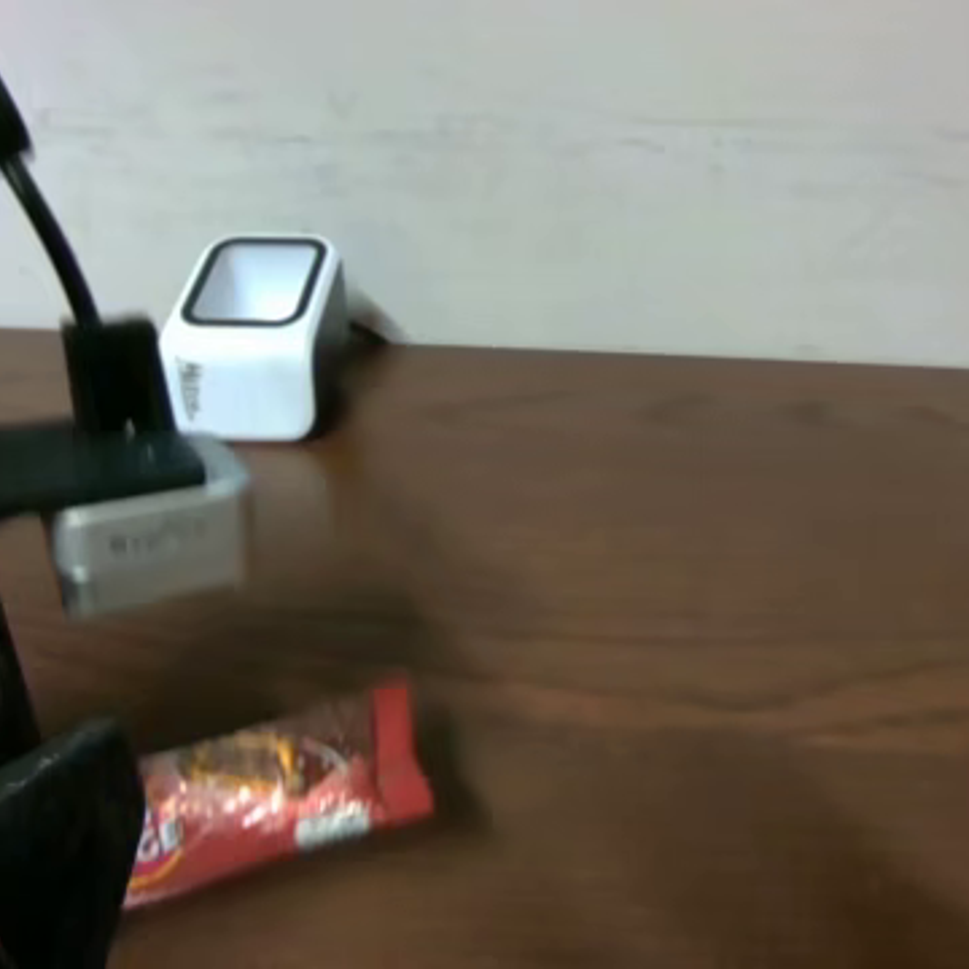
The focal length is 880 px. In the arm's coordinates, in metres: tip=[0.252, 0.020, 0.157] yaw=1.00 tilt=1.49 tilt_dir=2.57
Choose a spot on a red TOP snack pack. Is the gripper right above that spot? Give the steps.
Red TOP snack pack: at (283, 790)
Where the gripper would land: below the picture
Offset right in the picture ≈ -0.088 m
Offset up in the picture ≈ 0.115 m
Picture right, in the arm's axes = (cos(yaw), sin(yaw)) = (cos(1.00), sin(1.00)) = (0.540, 0.841)
Picture up, in the arm's axes = (-sin(yaw), cos(yaw)) = (-0.841, 0.540)
Move = offset right × picture right + offset up × picture up = -0.088 × (0.540, 0.841) + 0.115 × (-0.841, 0.540) = (-0.144, -0.012) m
Target = tip + move = (0.252, 0.020) + (-0.144, -0.012) = (0.108, 0.008) m
Distance to move = √((-0.144)² + (-0.012)²) = 0.144 m
Lined up (within 0.02 m)? 0.144 ≥ 0.02, so no
